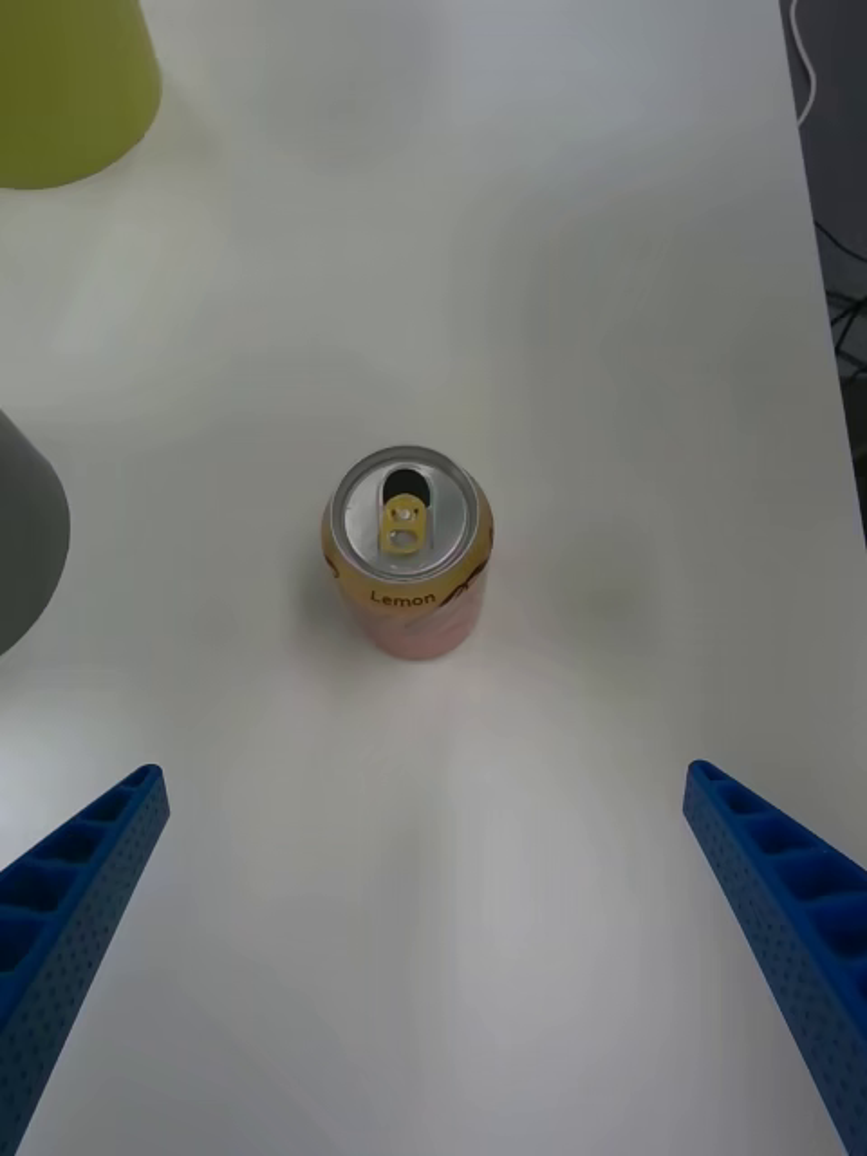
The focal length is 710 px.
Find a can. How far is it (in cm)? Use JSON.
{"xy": [414, 548], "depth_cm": 25.4}
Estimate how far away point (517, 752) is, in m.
0.35
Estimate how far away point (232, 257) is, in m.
0.45
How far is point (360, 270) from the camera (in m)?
0.44
